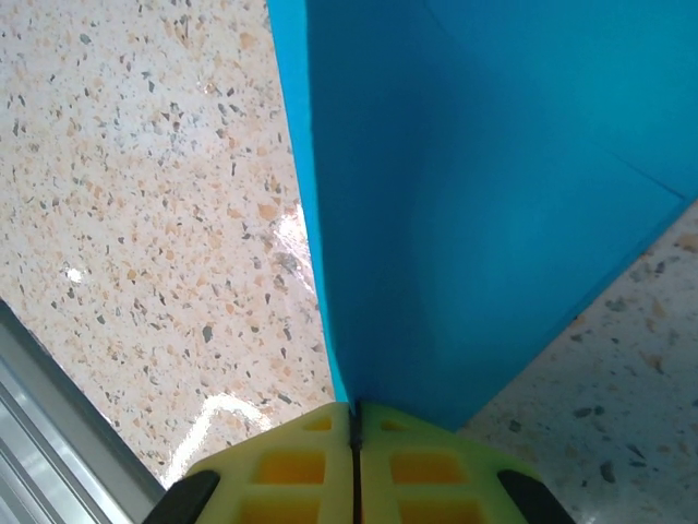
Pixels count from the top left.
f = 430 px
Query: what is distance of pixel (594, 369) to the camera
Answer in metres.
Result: 0.075 metres.
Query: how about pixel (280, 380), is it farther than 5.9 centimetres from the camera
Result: Yes.
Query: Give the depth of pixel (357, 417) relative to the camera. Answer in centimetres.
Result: 8.1 centimetres.
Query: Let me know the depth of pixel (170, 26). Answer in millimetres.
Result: 104 millimetres.
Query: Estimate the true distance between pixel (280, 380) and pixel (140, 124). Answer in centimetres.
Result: 7.9 centimetres.
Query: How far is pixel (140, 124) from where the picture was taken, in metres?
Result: 0.115 metres.
